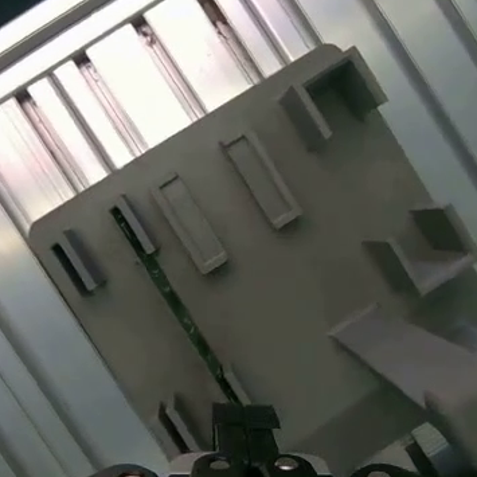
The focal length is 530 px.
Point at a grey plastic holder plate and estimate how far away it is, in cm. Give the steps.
Position in the image: (282, 210)
Endpoints: (183, 131), (378, 448)
Apparent size = √((378 − 183)² + (448 − 131)²) = 372 px
Actual size ≈ 21.4 cm
Depth = focal length × actual size / apparent size = 530 × 21.4 / 372 = 30.5 cm
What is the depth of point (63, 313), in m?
0.306
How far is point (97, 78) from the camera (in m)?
0.308
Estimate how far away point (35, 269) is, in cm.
30.5
